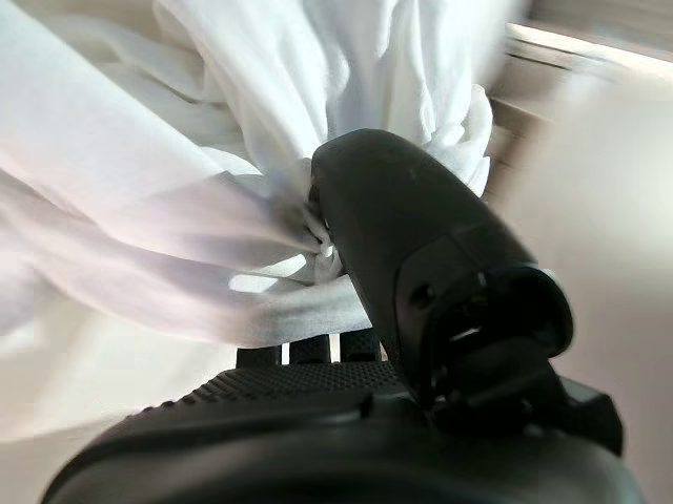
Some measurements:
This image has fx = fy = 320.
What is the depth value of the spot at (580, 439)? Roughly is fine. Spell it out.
Four centimetres.
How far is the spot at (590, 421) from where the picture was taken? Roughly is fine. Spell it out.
Four centimetres.
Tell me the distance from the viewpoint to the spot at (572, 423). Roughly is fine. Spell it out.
Four centimetres.
